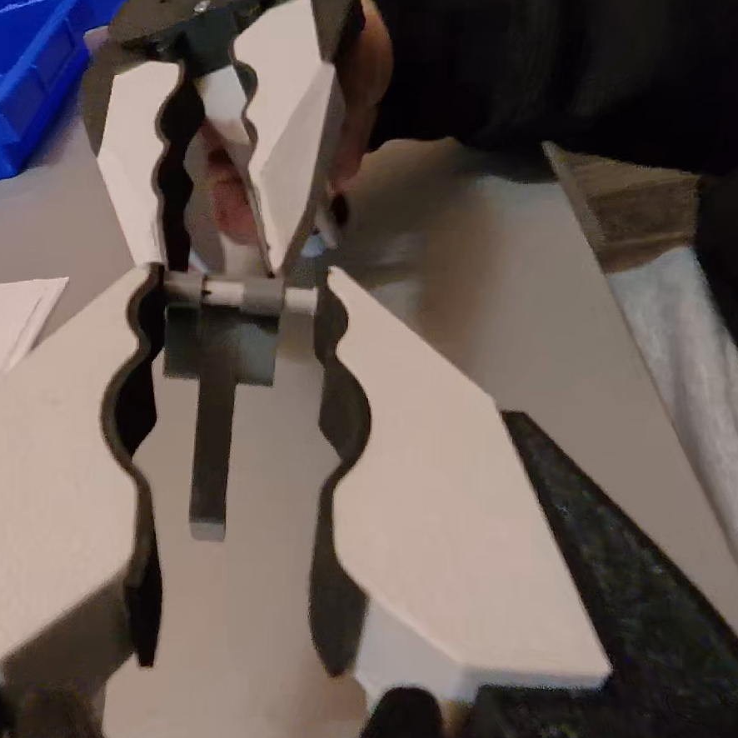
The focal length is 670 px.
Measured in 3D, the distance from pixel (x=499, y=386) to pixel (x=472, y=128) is 136 millimetres.
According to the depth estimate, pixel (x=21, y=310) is 320 millimetres from the camera.
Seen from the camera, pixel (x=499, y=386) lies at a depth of 248 millimetres.
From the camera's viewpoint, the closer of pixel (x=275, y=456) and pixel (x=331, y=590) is pixel (x=331, y=590).
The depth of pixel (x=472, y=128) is 319 millimetres.
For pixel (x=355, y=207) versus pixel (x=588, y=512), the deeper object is pixel (x=355, y=207).
